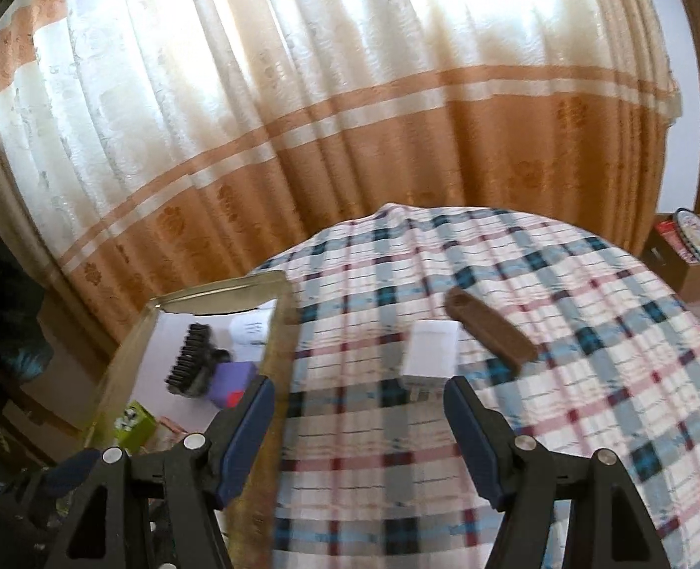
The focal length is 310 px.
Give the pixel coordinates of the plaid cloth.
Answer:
(578, 405)

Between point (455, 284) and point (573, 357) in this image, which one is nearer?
point (573, 357)

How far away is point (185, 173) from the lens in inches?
24.38

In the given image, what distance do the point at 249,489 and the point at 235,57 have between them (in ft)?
1.988

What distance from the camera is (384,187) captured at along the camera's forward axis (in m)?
0.538

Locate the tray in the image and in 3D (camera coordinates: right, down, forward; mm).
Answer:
(280,326), at (-58, 35, 250)

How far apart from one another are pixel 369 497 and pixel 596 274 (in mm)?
269

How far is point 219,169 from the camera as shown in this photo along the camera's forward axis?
547mm

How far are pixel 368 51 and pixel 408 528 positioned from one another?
1.943ft

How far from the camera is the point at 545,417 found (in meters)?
0.155

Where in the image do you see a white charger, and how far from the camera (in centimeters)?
(429, 351), 20.8 centimeters

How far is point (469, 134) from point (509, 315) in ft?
1.322

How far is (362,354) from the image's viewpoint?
252mm

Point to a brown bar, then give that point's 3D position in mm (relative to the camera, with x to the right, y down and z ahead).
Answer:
(491, 328), at (107, 33, 212)

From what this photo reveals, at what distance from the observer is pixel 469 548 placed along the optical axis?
0.111m

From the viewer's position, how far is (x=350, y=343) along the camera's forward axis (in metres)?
0.266

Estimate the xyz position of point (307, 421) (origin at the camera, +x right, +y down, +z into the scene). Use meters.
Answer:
(-0.033, 0.104, 0.215)

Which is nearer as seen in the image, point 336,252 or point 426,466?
point 426,466

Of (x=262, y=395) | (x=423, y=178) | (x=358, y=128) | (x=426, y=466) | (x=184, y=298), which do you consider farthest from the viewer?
(x=423, y=178)

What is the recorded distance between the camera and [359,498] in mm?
157

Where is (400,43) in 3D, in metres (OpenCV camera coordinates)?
(0.076, -0.382, 0.366)
